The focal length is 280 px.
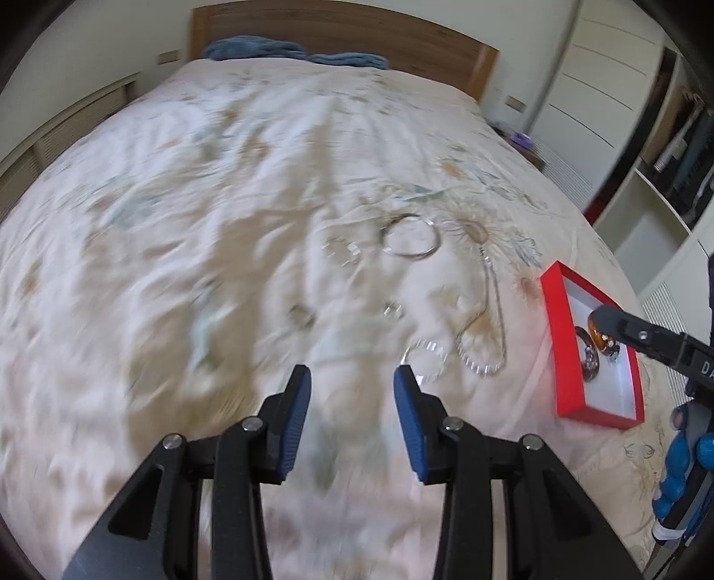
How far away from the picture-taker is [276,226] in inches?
10.48

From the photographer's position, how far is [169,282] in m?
0.19

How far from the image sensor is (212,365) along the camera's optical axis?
179 millimetres

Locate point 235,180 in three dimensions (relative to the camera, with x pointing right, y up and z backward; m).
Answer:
(-0.156, 0.160, -0.314)

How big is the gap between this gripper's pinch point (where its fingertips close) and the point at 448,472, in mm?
73

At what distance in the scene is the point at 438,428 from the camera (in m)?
0.08

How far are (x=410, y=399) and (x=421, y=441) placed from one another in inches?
0.84

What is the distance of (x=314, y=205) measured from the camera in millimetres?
302

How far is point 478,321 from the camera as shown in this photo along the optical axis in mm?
259

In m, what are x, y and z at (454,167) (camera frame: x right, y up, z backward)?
(0.202, 0.267, -0.478)

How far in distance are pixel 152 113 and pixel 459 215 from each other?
2.823 feet

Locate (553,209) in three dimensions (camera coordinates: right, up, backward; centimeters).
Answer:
(48.3, 21.9, -50.6)

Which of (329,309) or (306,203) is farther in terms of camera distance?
(306,203)

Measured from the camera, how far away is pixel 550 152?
4.254ft

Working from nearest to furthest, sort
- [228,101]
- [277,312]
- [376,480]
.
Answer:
1. [376,480]
2. [277,312]
3. [228,101]

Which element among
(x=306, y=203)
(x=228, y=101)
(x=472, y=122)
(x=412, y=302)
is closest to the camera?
(x=412, y=302)

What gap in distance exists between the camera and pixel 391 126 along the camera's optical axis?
0.56 m

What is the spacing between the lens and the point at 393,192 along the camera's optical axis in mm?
358

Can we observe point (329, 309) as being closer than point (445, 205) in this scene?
Yes

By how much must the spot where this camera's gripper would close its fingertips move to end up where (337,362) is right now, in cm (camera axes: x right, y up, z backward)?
(-1.2, -1.4, -7.9)

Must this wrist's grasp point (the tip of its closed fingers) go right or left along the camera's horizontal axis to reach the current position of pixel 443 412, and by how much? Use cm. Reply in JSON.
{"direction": "right", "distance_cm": 3.2}

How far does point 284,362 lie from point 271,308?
0.05 meters

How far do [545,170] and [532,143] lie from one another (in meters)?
0.21

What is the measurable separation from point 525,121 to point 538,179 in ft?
4.81

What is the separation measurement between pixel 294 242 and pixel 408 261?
123 mm

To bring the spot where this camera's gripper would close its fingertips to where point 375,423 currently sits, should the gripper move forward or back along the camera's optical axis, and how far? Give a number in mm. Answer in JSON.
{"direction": "forward", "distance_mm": 58}

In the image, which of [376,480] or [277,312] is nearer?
[376,480]
